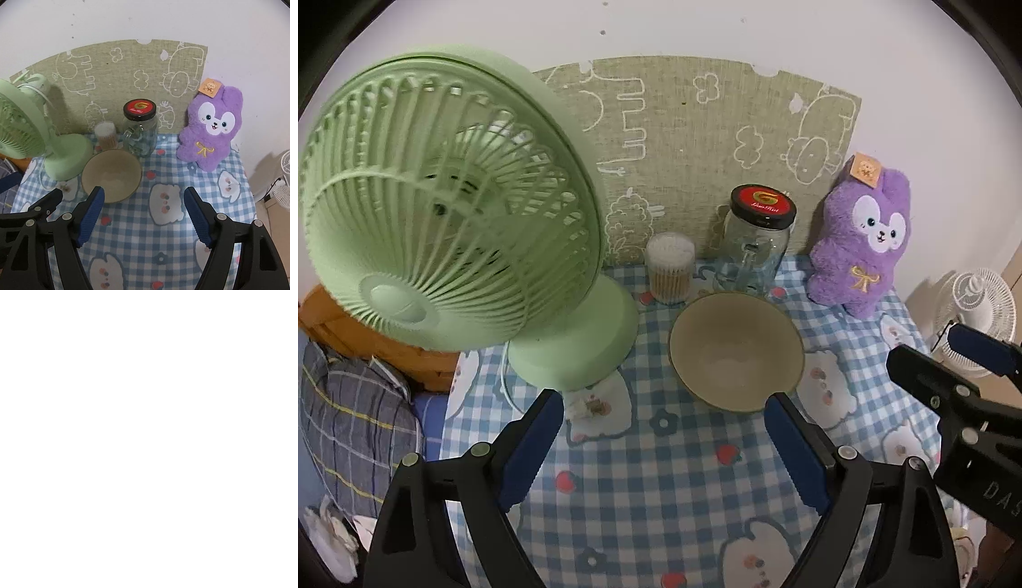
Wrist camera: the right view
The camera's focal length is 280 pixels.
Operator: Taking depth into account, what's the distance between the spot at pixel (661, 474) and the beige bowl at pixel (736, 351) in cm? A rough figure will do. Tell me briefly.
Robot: Around 14 cm, point to point.
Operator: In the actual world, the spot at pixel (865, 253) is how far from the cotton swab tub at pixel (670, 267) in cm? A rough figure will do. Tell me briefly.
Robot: approx 25 cm
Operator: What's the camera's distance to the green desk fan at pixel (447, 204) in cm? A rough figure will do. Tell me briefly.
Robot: Its depth is about 7 cm.
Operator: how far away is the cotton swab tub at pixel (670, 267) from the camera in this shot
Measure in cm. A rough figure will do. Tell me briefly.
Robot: Around 30 cm.
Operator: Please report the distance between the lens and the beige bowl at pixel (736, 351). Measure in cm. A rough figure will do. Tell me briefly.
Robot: 28 cm or so.
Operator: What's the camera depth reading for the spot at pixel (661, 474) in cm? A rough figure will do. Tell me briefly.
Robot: Depth: 23 cm.
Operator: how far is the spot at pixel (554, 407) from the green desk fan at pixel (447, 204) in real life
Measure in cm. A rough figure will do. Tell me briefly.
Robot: That's roughly 9 cm.
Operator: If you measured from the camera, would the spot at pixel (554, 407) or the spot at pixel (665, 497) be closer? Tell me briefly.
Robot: The spot at pixel (554, 407) sits closer.
